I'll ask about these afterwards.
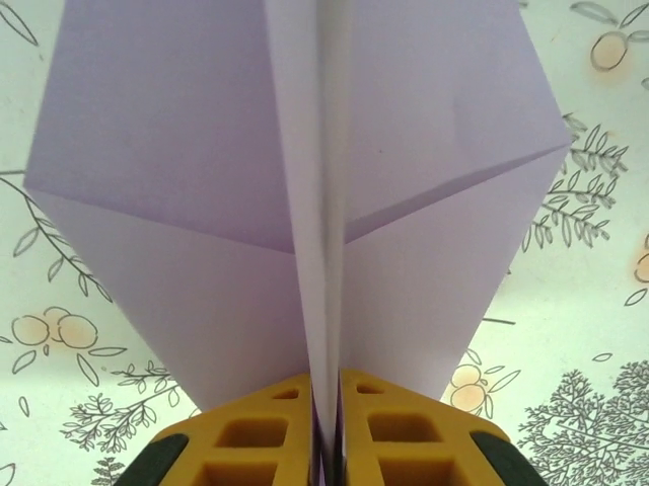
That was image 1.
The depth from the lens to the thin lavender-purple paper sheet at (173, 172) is 3.3 inches.
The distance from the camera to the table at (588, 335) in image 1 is 4.4 inches.
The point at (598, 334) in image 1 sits 4.4 inches from the camera.
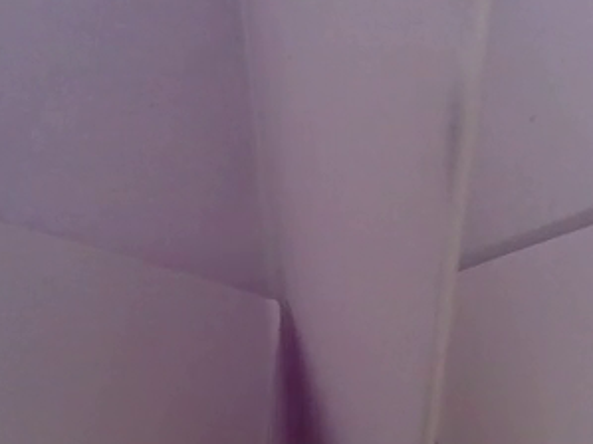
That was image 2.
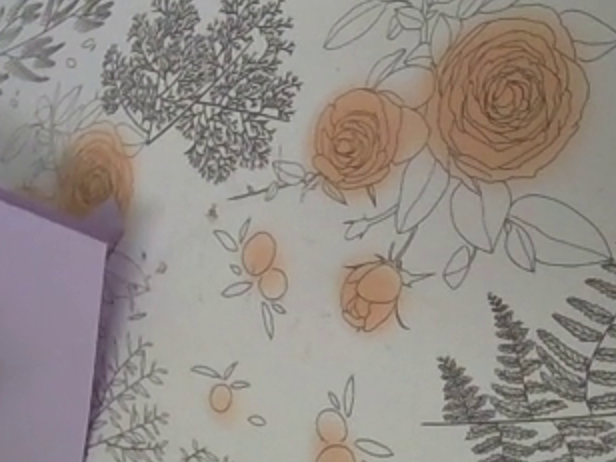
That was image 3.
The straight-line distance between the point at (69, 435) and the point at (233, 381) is 3.0 inches.
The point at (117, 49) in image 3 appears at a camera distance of 10.5 inches.
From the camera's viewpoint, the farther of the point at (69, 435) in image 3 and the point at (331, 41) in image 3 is the point at (69, 435) in image 3.
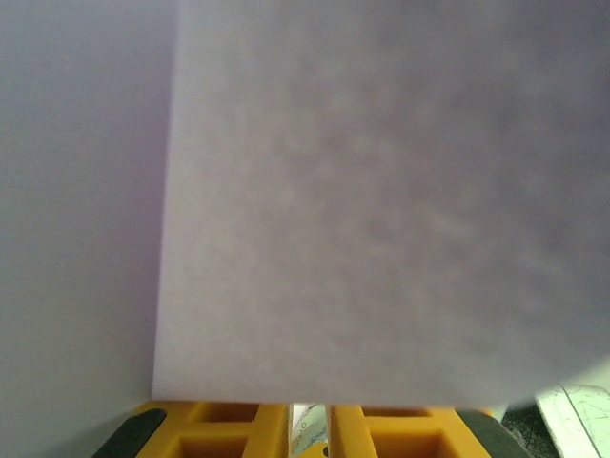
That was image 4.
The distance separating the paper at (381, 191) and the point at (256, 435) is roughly 1.6 inches.
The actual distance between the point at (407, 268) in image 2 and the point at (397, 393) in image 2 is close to 0.6 inches.
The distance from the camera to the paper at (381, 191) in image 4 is 1.9 inches.
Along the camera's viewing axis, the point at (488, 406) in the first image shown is 4.5 inches out.
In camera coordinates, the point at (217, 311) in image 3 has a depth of 9.0 inches.
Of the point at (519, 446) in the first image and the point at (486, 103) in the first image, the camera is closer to the point at (486, 103) in the first image.
